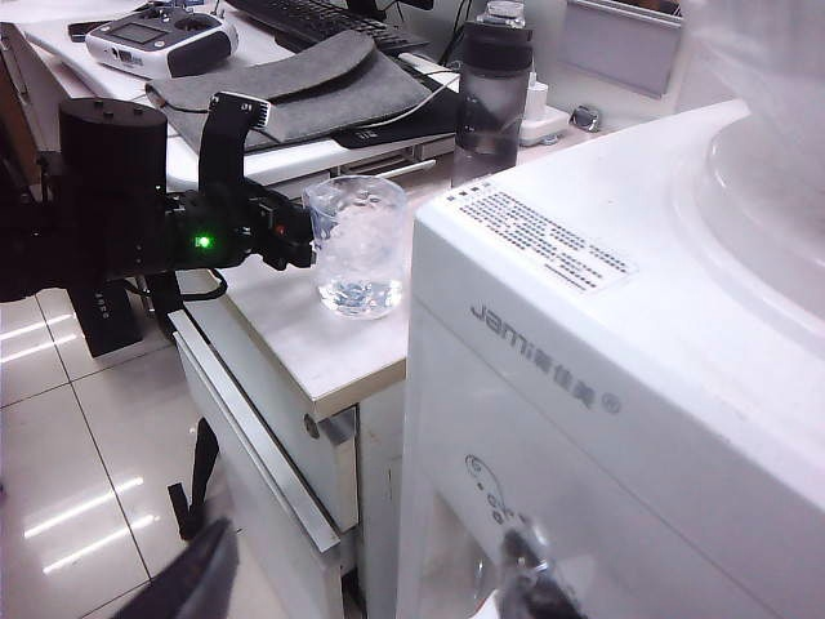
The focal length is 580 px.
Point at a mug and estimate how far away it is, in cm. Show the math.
Location: (359, 245)
Edge pixels: (352, 176), (373, 319)
Size in pixels = sqrt((373 - 352)^2 + (319 - 176)^2) = 145 px
Actual size: about 11.9 cm
Depth = focal length * actual size / size in pixels = 580 * 11.9 / 145 = 47.6 cm
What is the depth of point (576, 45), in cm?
83.7
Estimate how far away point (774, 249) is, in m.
0.19
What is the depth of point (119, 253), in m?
0.39
